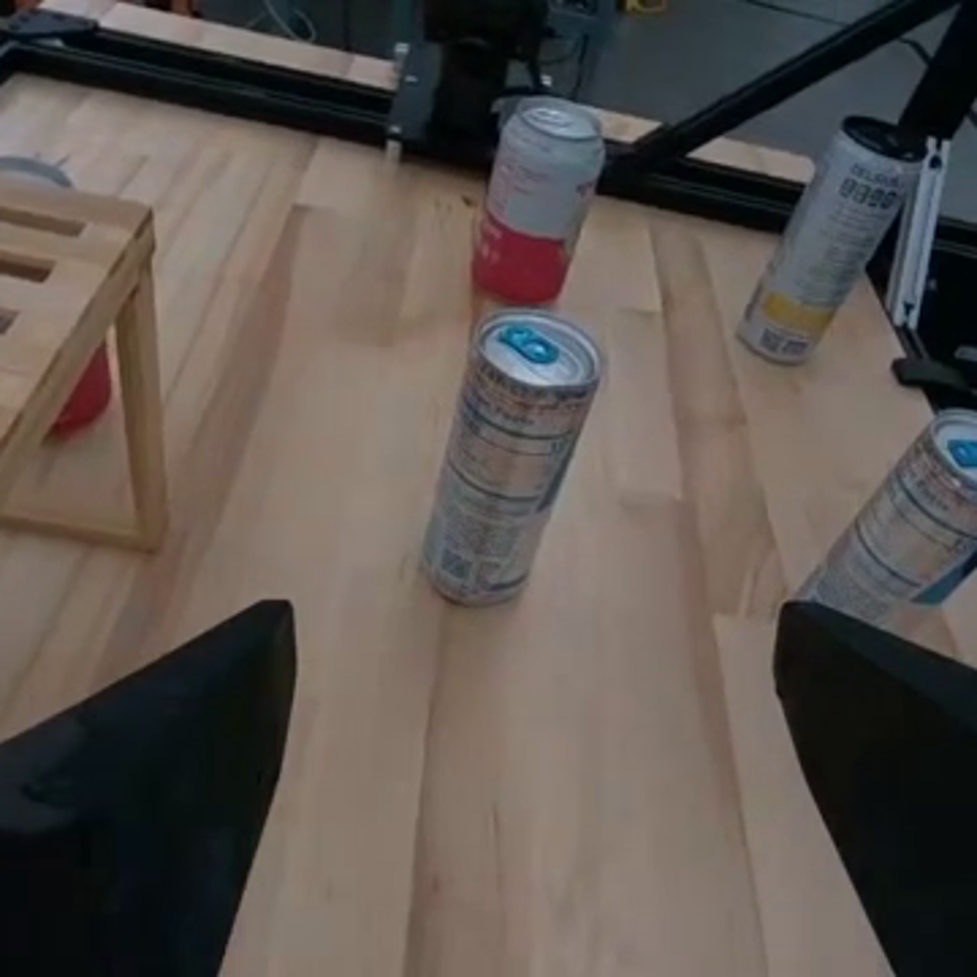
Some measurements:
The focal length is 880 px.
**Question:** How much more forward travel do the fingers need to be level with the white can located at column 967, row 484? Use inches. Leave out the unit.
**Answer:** 9.2

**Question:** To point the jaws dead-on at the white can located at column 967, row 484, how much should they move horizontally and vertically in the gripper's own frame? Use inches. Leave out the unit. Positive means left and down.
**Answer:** (-7.4, 2.3)

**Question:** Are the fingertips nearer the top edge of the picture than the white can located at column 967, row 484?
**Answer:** no

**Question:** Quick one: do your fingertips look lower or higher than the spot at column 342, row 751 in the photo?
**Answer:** higher

